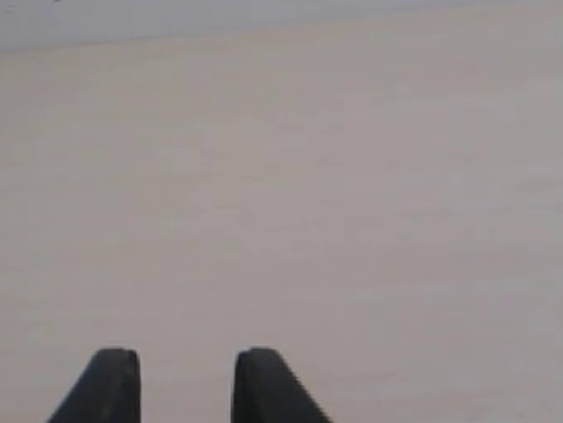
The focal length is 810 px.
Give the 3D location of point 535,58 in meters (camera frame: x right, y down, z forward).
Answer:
(0.183, -0.112, 0.617)

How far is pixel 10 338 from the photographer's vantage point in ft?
1.291

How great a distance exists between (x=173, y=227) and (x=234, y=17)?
0.903 ft

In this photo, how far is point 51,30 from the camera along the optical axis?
66.3 cm

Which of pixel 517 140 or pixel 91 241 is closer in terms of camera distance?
pixel 91 241

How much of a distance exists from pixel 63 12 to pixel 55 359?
36.9 centimetres

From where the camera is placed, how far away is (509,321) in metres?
0.398

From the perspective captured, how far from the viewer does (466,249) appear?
441 mm

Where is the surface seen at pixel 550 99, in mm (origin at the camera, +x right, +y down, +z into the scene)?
(177, -75, 567)

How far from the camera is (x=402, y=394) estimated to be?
363 mm

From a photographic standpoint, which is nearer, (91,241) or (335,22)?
(91,241)

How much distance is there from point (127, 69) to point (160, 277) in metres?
0.257

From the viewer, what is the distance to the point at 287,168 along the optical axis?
1.668ft

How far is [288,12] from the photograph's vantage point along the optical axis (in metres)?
0.681

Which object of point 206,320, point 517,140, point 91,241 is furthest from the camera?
point 517,140

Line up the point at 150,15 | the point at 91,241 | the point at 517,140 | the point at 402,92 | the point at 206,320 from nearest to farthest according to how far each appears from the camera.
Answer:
the point at 206,320
the point at 91,241
the point at 517,140
the point at 402,92
the point at 150,15

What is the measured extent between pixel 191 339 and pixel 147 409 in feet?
0.147

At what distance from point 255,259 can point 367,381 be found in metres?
0.099

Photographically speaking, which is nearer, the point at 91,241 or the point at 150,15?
the point at 91,241

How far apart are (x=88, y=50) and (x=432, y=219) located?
13.67 inches

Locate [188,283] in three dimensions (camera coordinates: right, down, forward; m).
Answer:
(-0.049, 0.038, 0.424)

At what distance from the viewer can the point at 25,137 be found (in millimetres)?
551

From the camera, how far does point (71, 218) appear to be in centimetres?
47.3
